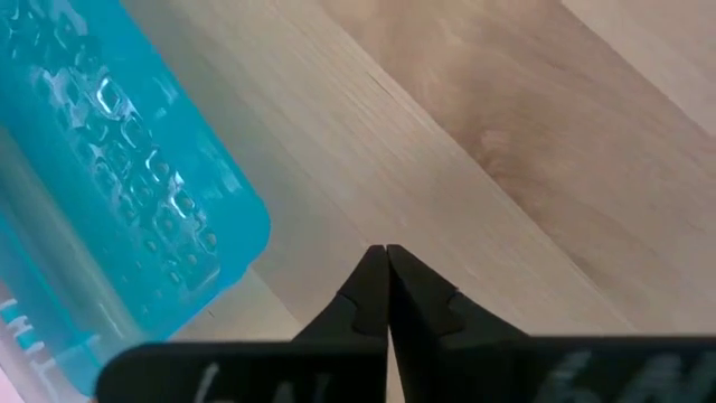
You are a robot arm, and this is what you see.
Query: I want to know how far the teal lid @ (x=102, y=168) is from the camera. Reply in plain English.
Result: It's 16 centimetres away.
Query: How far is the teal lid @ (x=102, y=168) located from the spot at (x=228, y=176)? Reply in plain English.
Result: Straight line: 6 centimetres.
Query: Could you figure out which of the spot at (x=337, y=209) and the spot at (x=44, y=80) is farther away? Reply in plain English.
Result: The spot at (x=44, y=80) is more distant.
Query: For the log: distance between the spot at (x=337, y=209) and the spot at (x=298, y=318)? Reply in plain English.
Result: Roughly 5 centimetres in a straight line.
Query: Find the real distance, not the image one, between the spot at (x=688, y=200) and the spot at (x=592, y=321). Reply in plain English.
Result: About 4 centimetres.
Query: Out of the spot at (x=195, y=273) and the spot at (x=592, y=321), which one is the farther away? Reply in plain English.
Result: The spot at (x=195, y=273) is further away.
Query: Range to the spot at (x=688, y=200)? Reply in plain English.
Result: I'd estimate 10 centimetres.
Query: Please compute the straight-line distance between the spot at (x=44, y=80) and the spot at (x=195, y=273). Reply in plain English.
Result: Around 11 centimetres, point to point.
